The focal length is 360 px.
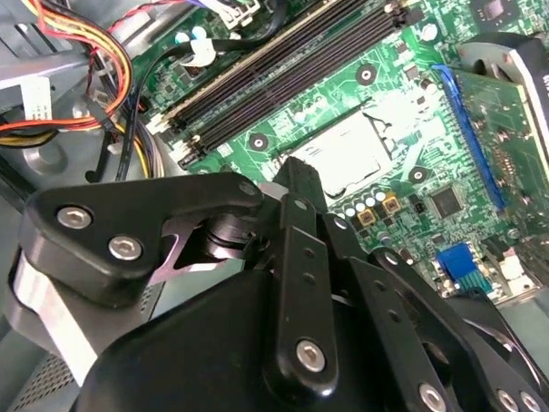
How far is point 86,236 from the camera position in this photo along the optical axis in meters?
0.070

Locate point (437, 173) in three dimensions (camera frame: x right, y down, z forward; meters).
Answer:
(0.108, -0.021, 0.238)

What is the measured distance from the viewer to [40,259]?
0.069m

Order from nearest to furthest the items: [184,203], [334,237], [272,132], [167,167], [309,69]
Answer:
1. [184,203]
2. [334,237]
3. [309,69]
4. [272,132]
5. [167,167]

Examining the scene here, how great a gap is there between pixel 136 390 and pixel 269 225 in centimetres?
6.8

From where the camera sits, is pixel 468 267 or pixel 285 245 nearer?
pixel 285 245

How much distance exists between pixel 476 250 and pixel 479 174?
0.204ft

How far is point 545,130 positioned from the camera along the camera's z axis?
0.149 m

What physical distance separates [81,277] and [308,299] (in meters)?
0.046

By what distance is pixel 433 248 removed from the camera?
0.872 feet

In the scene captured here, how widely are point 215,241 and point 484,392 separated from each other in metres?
0.079

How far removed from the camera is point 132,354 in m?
0.056

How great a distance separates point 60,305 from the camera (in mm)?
69

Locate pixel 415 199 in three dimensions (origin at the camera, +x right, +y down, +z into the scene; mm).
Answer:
(95, -5, 242)

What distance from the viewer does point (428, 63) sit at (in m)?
0.204

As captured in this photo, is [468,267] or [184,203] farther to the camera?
[468,267]

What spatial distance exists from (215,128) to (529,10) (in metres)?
0.184

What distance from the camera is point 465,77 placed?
0.593 feet

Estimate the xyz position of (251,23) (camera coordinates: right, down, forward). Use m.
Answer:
(-0.012, -0.099, 0.193)

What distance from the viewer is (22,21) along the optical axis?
0.556 feet

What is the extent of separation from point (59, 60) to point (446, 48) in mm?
202

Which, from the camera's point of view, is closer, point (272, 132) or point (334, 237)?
point (334, 237)

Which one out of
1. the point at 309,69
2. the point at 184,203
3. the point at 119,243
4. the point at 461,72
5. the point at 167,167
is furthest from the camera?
the point at 167,167
